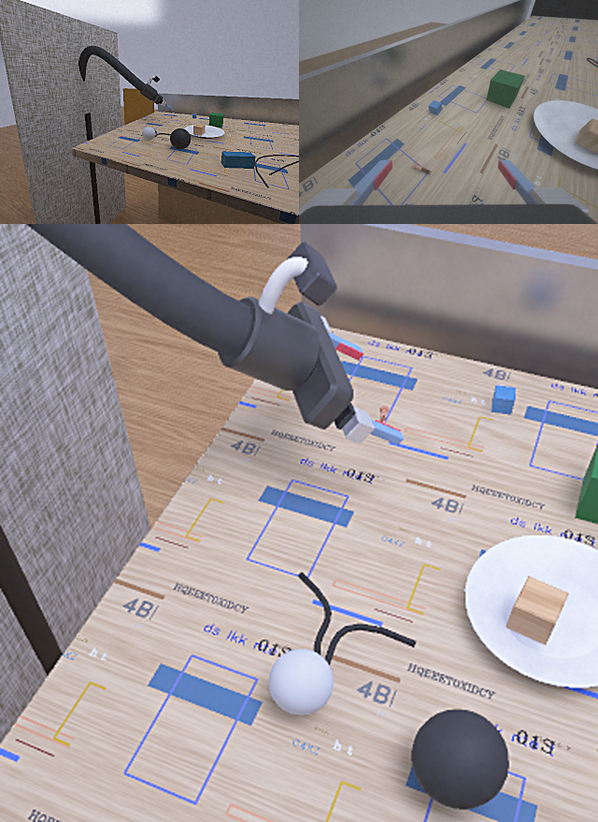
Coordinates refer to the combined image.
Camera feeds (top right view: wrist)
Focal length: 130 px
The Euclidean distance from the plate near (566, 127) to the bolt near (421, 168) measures 27 cm.
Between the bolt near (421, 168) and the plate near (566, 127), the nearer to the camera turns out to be the bolt.
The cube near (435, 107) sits 27 cm from the camera.
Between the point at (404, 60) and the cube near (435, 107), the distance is 14 cm.
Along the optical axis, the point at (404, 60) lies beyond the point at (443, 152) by 8 cm.
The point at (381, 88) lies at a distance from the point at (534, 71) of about 44 cm.
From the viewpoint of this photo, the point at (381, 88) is 29 cm away.
